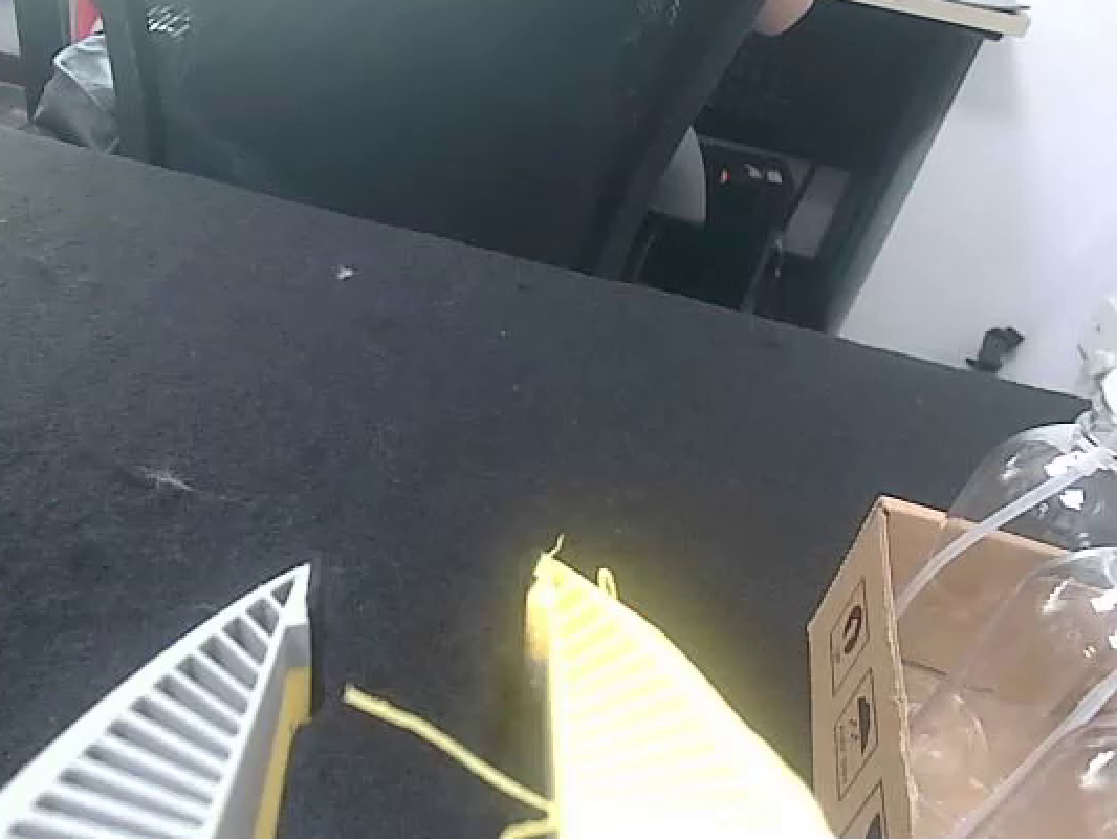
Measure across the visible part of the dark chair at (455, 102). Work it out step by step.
True size ≈ 44.4 cm
Opposite edges: (120, 102), (705, 102)
Size in the image = 705 − 120 = 585 px
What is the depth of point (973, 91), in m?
1.429
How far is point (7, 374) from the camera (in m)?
0.332
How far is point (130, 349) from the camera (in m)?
0.356
